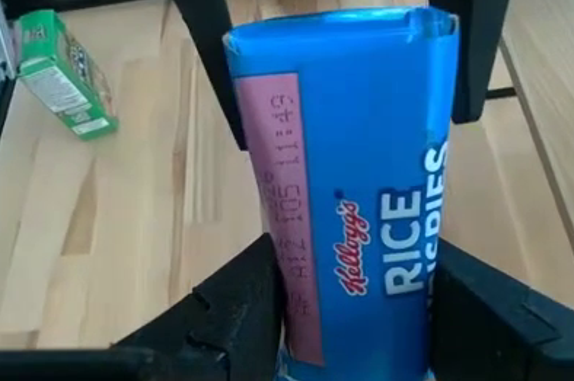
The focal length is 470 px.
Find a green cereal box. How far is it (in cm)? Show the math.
Pixel: (60, 74)
Opposite edges: (18, 22), (106, 131)
Size in pixels = √((106 − 18)² + (131 − 22)²) = 140 px
Actual size ≈ 13.4 cm
Depth = focal length × actual size ÷ size in pixels = 470 × 13.4 ÷ 140 = 45.0 cm
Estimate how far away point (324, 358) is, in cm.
9.6
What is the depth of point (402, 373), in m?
0.10
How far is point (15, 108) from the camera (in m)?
0.57
